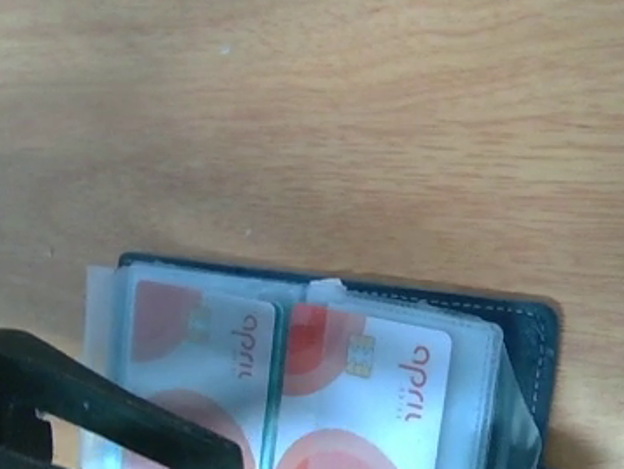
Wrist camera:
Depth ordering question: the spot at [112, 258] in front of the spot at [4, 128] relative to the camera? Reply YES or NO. YES
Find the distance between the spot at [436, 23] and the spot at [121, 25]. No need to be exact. roughly 5in
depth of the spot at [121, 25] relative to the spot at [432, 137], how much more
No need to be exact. Depth difference is 3in.
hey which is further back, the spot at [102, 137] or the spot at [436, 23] the spot at [102, 137]
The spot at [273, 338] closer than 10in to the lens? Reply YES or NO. YES
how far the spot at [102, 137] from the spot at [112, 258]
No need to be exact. Just about 2in.
